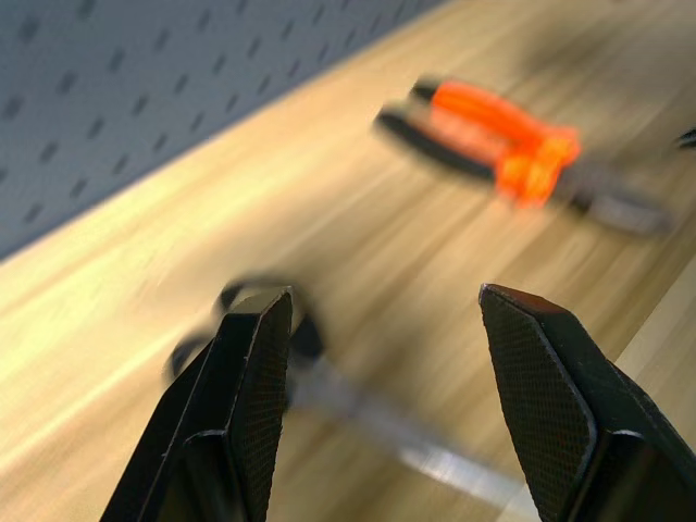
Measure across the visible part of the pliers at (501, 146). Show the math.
Actual span ≈ 15.4 cm
Opposite edges: (404, 103), (672, 222)
Span in the image = √((672 − 404)² + (222 − 103)²) = 293 px
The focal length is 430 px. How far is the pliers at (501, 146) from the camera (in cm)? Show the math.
Distance = focal length × actual span ÷ span in the image = 430 × 15.4 ÷ 293 = 22.6 cm
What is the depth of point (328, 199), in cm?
22.2
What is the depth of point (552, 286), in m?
0.185
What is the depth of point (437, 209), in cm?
21.3
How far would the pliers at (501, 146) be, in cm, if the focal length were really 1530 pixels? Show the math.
Distance = focal length × actual span ÷ span in the image = 1530 × 15.4 ÷ 293 = 80.4 cm
